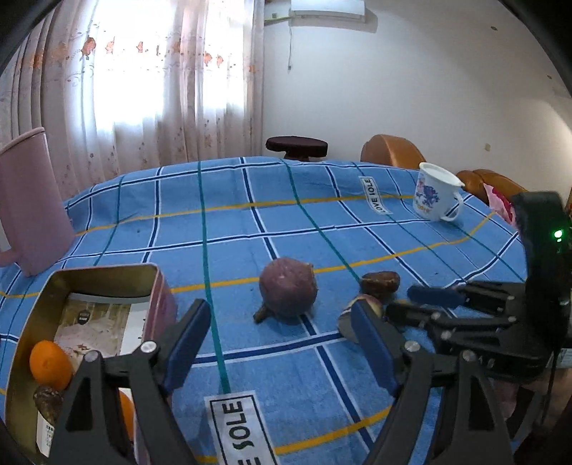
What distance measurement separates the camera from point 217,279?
0.711 ft

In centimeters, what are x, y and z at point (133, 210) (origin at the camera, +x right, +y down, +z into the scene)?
(-24.4, -5.8, 30.4)

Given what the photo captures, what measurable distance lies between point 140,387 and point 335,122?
8.393 feet

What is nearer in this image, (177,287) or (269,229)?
(177,287)

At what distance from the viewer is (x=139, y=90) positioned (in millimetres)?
764

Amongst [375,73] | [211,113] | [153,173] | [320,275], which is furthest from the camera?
[375,73]

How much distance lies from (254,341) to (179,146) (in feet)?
4.41

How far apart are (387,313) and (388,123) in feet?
8.19

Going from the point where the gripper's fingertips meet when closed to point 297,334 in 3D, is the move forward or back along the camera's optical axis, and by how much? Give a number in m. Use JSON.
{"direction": "forward", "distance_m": 0.040}

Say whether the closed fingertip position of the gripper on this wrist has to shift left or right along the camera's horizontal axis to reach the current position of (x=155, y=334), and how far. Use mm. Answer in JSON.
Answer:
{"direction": "left", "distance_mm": 84}

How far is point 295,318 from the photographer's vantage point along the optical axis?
18.4cm

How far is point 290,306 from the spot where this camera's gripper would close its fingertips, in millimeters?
36

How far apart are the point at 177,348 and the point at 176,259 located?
0.19m

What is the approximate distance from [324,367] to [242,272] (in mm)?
127

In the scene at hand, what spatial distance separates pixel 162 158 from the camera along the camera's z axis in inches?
44.89

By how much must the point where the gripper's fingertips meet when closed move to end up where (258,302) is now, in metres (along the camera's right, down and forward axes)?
(-0.020, 0.019, 0.066)

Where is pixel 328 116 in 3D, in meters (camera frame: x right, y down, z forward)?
(0.541, -1.418, 2.068)

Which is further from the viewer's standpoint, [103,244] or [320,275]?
[103,244]

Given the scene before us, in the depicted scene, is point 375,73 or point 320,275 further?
point 375,73

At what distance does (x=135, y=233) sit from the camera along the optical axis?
0.909 feet

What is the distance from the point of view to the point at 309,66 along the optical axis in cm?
178.6

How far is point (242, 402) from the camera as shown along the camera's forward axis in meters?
0.12

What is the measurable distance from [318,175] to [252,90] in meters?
2.08

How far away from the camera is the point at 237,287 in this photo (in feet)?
0.69

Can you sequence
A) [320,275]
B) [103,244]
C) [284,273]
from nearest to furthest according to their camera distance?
1. [284,273]
2. [320,275]
3. [103,244]

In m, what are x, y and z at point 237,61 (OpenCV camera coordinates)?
(-0.384, -1.672, 1.444)

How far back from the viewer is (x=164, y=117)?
1015 mm
